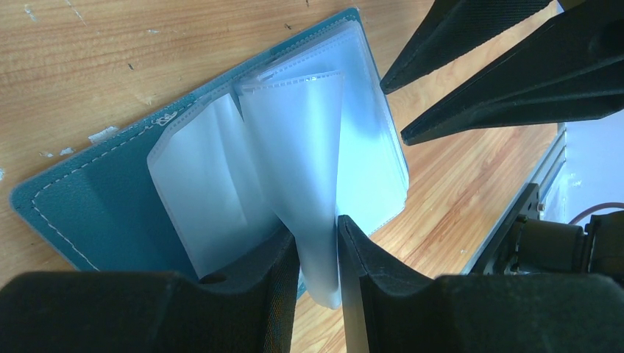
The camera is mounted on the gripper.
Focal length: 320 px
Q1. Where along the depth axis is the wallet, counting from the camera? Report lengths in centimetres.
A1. 11.6 cm

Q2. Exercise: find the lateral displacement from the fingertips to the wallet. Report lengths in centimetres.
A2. 1.7 cm to the left

